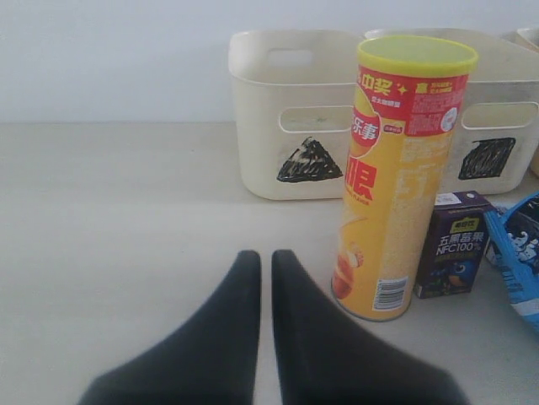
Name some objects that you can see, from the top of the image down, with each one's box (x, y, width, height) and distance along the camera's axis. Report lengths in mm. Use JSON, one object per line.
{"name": "beige plastic basket", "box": [514, 28, 25, 148], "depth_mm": 593}
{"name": "beige plastic basket", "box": [366, 29, 173, 165], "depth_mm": 437}
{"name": "beige plastic basket", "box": [228, 30, 132, 169], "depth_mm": 399}
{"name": "yellow chip canister", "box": [332, 35, 146, 286], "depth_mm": 230}
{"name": "black juice box", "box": [414, 192, 80, 107], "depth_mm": 320}
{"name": "blue snack bag", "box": [485, 193, 54, 139], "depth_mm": 313}

